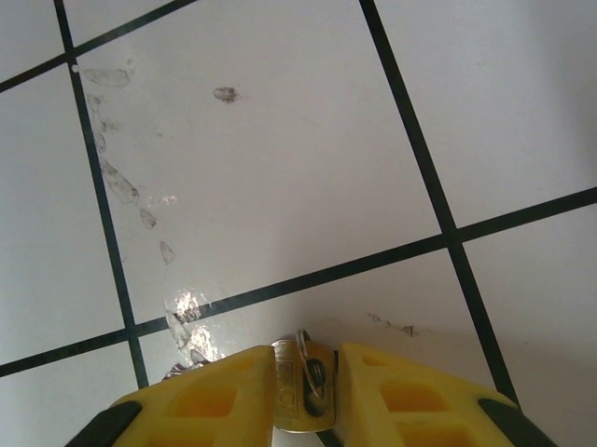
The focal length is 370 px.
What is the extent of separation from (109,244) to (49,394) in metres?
0.054

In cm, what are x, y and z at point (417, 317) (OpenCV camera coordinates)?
(3.2, 2.4, 9.8)

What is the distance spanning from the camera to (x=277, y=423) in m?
0.100

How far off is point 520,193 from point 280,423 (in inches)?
3.50

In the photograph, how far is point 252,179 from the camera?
4.38 inches

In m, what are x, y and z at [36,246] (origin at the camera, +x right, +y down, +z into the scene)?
(-0.090, 0.007, 0.126)

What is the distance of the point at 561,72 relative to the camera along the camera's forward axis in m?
0.095

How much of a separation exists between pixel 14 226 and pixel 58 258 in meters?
0.022

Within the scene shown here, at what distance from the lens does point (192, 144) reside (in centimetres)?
11.7

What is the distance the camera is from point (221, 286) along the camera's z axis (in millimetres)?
111

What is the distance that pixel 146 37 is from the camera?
0.123 meters

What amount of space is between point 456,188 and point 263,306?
6.3 cm

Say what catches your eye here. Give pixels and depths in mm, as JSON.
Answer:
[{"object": "silvery key", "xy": [296, 396], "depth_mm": 100}]

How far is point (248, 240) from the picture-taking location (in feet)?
0.361

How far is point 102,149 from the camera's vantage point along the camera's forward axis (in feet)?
0.406

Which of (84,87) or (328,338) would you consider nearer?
(328,338)
